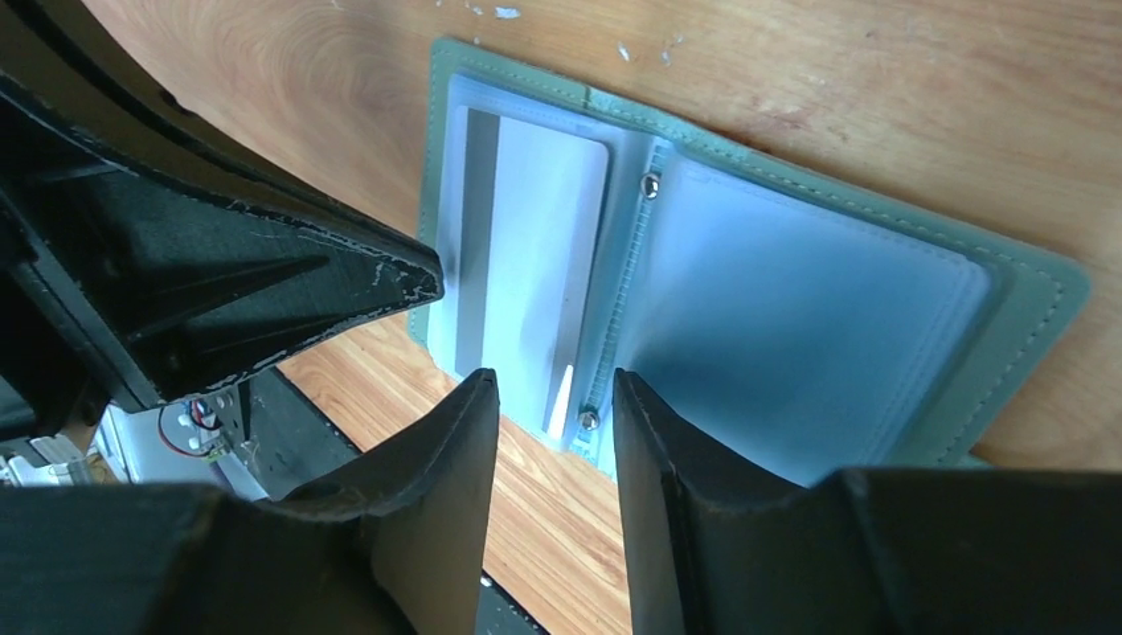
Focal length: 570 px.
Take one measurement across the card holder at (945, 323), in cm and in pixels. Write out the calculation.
Physical size ≈ 15.9 cm
Opposite edges: (421, 214), (989, 420)
Apparent size = sqrt((989 - 421)^2 + (420 - 214)^2) = 604 px
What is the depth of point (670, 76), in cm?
12.4
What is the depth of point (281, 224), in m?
0.139
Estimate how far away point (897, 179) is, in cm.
10.2
